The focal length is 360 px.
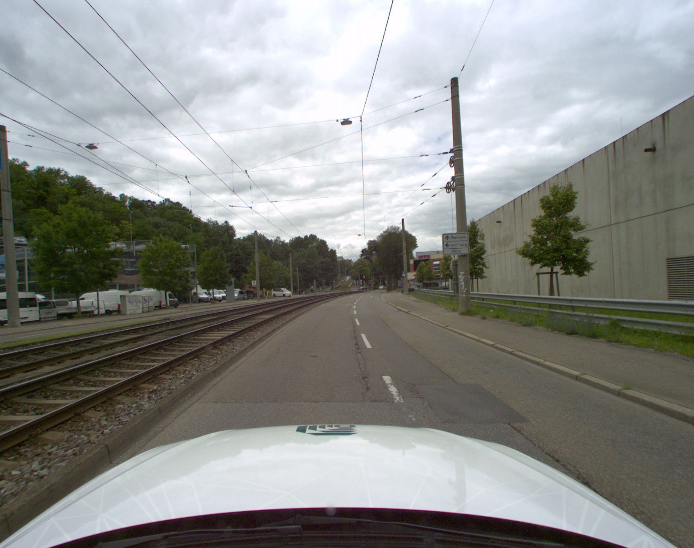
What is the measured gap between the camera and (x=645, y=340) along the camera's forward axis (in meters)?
8.29

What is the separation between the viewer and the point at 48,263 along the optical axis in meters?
24.2

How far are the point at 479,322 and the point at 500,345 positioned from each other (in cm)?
470

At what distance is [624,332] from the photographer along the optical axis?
31.3ft

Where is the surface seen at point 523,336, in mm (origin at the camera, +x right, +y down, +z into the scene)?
(4726, 1686, 10226)

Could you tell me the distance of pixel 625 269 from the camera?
17.1 m

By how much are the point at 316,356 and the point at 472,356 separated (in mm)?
3421

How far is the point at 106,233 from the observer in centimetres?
2695

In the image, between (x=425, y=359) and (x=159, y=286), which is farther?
(x=159, y=286)

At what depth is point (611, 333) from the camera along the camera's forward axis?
9.31 metres

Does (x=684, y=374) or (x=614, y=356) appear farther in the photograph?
(x=614, y=356)

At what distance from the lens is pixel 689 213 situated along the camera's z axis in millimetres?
13878

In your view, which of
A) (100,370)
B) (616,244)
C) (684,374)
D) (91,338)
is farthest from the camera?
(616,244)

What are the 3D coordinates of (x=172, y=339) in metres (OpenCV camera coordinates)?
(-5.13, 1.89, 10.19)

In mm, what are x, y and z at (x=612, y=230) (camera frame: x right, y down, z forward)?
(12135, -1961, 17875)

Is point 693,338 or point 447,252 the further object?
point 447,252

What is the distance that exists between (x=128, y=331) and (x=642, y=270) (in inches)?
824

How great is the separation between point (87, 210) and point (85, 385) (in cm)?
2677

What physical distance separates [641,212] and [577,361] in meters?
12.6

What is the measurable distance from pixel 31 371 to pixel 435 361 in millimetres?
8566

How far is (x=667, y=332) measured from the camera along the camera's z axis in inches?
338

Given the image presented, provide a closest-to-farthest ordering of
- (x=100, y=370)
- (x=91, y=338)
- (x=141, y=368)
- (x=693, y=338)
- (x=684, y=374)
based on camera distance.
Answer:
(x=684, y=374)
(x=100, y=370)
(x=141, y=368)
(x=693, y=338)
(x=91, y=338)

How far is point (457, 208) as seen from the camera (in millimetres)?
17707
